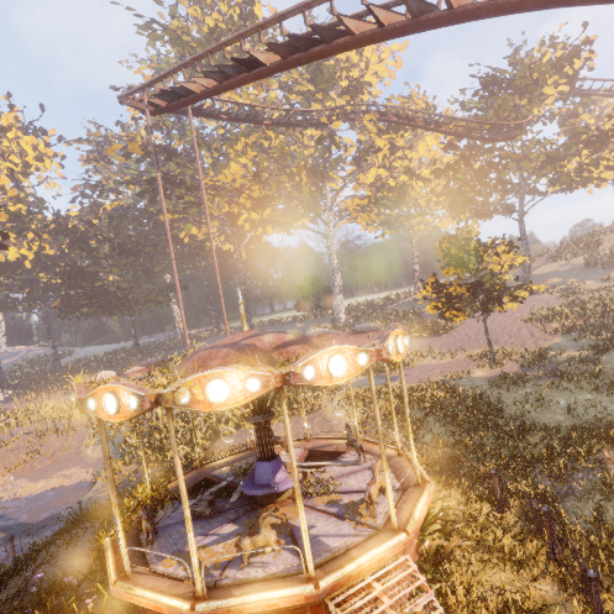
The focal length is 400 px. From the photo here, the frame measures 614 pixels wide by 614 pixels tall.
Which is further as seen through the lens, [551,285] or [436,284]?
[551,285]

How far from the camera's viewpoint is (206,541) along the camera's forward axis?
27.8 feet

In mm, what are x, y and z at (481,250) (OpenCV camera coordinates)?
(9794, -3148, 22226)

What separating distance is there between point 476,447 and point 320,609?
9.00 m

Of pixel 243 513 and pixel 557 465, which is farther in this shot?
pixel 557 465

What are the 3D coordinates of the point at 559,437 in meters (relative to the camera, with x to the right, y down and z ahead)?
(8.06, 4.20, 12.42)

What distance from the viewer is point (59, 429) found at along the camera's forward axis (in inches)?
939

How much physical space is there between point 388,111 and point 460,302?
21.0 metres

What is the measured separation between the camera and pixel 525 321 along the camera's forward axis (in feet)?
85.8

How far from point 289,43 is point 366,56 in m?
33.7

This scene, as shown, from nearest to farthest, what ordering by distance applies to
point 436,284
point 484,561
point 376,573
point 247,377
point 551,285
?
point 247,377
point 376,573
point 484,561
point 436,284
point 551,285

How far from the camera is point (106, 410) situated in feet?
22.3

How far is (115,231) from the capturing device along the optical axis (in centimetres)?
4918

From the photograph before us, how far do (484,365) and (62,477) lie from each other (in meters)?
22.3

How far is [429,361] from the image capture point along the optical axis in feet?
83.5

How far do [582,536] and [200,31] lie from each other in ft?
174

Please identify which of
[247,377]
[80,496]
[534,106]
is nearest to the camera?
[247,377]

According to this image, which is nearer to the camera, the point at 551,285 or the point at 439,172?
the point at 551,285

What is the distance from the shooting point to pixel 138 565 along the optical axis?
7.91 m

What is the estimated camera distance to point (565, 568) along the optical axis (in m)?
7.58

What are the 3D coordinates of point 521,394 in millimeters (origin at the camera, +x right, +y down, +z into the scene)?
(8806, 3615, 15981)

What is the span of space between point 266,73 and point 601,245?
40.9 metres

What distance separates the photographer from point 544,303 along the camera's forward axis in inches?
1191
